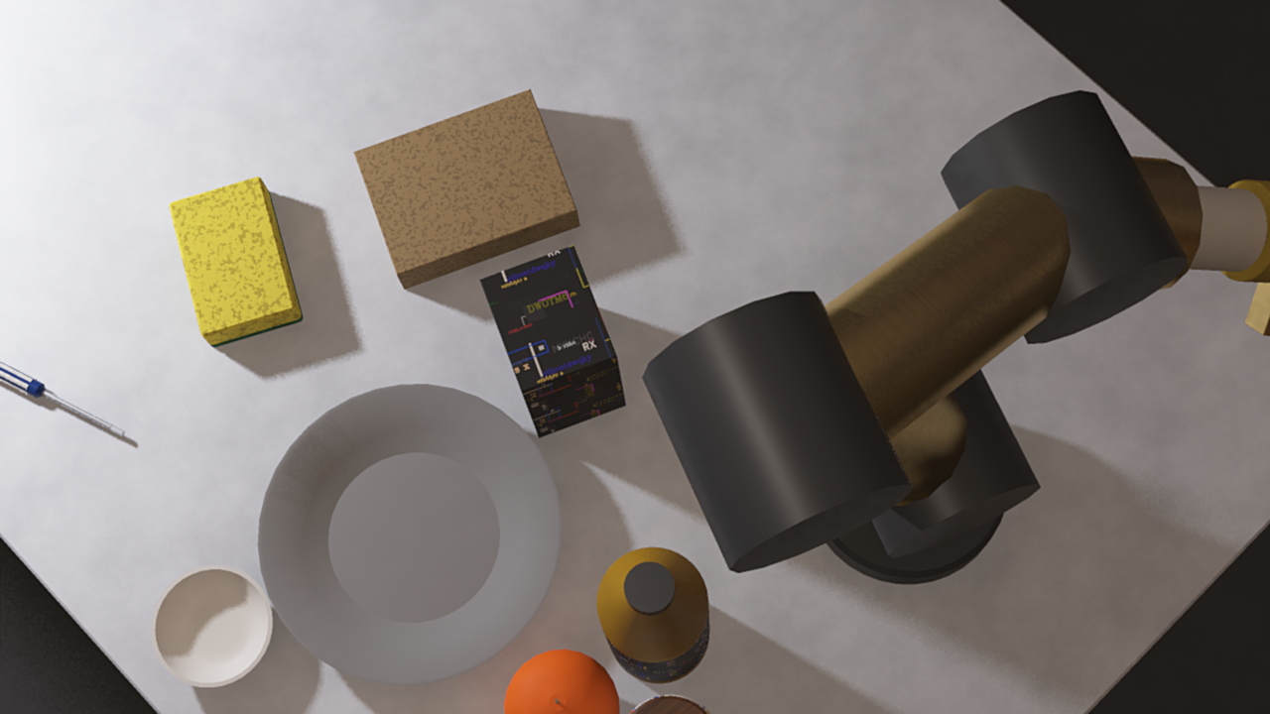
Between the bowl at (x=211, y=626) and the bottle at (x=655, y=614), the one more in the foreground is the bottle.
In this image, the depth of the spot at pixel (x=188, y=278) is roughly 1.38 m.
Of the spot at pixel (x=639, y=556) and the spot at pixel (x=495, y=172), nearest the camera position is the spot at pixel (x=639, y=556).
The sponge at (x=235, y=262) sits 1.38 m from the camera.
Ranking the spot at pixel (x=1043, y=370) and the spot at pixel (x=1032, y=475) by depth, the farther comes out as the spot at pixel (x=1043, y=370).
